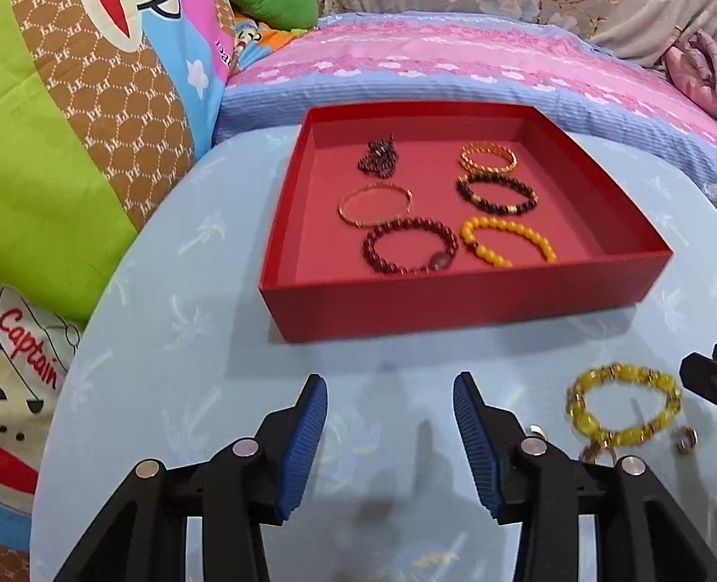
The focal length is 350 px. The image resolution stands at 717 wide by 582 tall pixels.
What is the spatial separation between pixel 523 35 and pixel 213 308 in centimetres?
107.8

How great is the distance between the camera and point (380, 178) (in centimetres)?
29.8

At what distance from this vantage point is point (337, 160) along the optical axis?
1.064 feet

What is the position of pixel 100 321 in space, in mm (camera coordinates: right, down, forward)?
(-204, 24, 217)

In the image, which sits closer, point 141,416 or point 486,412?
point 486,412

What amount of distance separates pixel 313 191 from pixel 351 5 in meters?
1.04

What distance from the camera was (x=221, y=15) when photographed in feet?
1.47

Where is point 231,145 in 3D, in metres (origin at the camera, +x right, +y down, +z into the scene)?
(-0.160, -0.179, 0.385)

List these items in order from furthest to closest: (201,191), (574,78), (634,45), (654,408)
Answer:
(634,45) > (574,78) > (201,191) > (654,408)

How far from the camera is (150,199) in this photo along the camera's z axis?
30.6cm

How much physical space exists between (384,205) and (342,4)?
1.07 metres

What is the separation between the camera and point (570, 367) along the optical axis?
16.7cm

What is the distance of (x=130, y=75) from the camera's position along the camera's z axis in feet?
0.81

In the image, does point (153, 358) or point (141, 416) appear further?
point (153, 358)

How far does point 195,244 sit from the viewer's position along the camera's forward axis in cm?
26.2

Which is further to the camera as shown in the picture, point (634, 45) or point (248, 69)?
point (634, 45)

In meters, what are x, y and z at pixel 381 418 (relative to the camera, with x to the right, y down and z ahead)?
(0.011, 0.063, 0.164)

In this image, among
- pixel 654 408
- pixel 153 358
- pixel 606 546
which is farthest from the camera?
pixel 153 358

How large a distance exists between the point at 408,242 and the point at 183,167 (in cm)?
29.0

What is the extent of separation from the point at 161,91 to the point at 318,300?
0.33 meters

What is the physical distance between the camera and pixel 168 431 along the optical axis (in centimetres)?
16.4

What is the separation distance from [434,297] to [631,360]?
0.14 meters

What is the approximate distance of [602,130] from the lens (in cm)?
37.0
